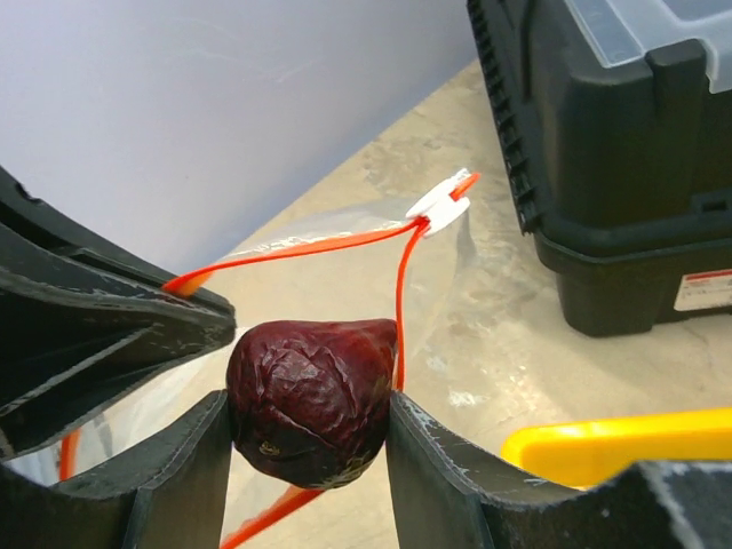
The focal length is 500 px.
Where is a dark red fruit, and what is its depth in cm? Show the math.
Position in the image: (310, 368)
Endpoints: (311, 321), (311, 487)
Apparent span = 487 − 321 = 166 px
Actual span ≈ 4.3 cm
Distance = focal length × actual span ÷ apparent span = 500 × 4.3 ÷ 166 = 13.0 cm
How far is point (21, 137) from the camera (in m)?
0.445
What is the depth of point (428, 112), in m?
0.626
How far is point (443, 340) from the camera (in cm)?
40.9
